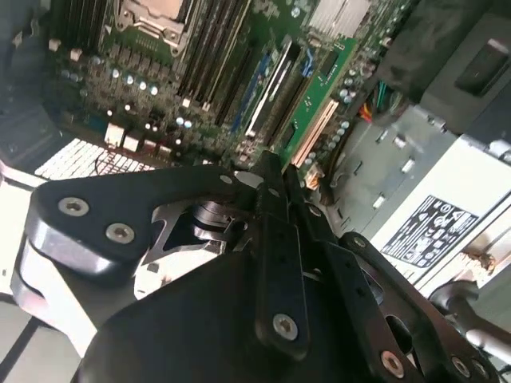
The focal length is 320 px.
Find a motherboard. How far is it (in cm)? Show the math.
Position in the image: (184, 81)
Opposite edges: (52, 94), (366, 94)
Apparent span = 366 - 52 = 314 px
True span ≈ 33.6 cm
Depth = focal length * true span / apparent span = 320 * 33.6 / 314 = 34.2 cm
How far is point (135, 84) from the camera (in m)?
0.336
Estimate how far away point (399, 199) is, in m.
0.247
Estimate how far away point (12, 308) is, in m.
1.670
